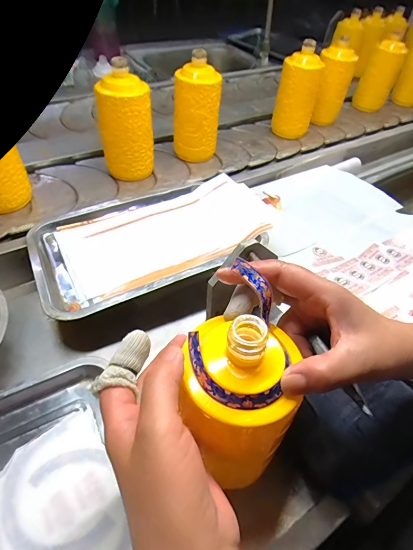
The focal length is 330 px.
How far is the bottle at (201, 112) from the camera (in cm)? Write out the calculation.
Endpoints: (199, 47), (195, 163)
Real span ≈ 22.4 cm
Span in pixels = √((199 - 195)² + (163 - 47)²) = 116 px
Distance from the camera = focal length × real span / span in pixels = 330 × 22.4 / 116 = 63.7 cm
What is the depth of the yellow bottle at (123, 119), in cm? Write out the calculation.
Endpoints: (118, 56), (131, 181)
Real span ≈ 22.4 cm
Span in pixels = √((131 - 118)² + (181 - 56)²) = 126 px
Distance from the camera = focal length × real span / span in pixels = 330 × 22.4 / 126 = 58.7 cm
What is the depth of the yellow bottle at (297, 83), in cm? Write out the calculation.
Endpoints: (309, 38), (286, 139)
Real span ≈ 23.3 cm
Span in pixels = √((309 - 286)² + (139 - 38)²) = 104 px
Distance from the camera = focal length × real span / span in pixels = 330 × 23.3 / 104 = 73.9 cm
